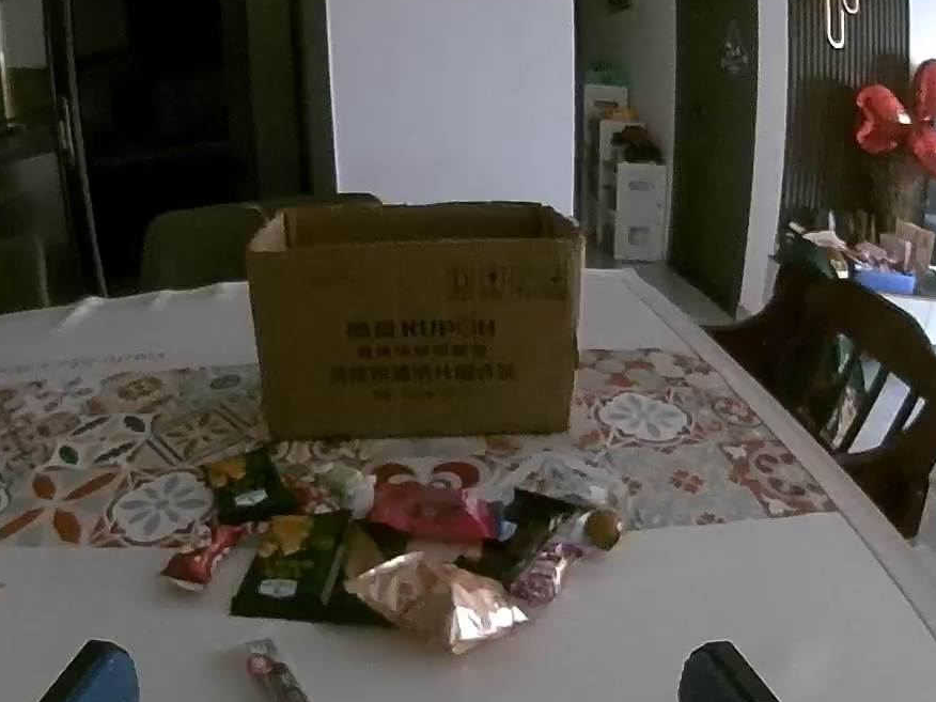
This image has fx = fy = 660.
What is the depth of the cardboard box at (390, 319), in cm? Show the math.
True size ≈ 22.7 cm
Edges: (253, 322), (577, 316)
Apparent size = √((577 − 253)² + (322 − 316)²) = 324 px
Distance from the camera = focal length × true size / apparent size = 660 × 22.7 / 324 = 46.2 cm
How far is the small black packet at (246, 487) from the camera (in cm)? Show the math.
True size ≈ 4.6 cm
Edges: (214, 497), (280, 478)
Apparent size = √((280 − 214)² + (497 − 478)²) = 69 px
Distance from the camera = focal length × true size / apparent size = 660 × 4.6 / 69 = 44.0 cm
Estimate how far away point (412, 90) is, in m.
1.428
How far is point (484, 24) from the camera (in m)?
1.344
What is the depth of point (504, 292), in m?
0.434
